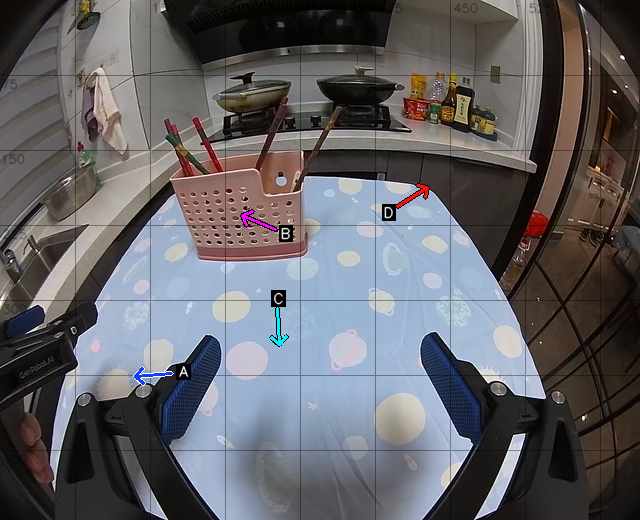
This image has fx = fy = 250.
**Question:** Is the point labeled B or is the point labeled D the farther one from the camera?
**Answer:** The point labeled D.

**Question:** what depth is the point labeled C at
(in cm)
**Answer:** About 26.7 centimetres.

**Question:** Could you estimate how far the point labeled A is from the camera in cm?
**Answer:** About 22.3 centimetres.

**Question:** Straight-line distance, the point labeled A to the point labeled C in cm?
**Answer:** About 19.7 centimetres.

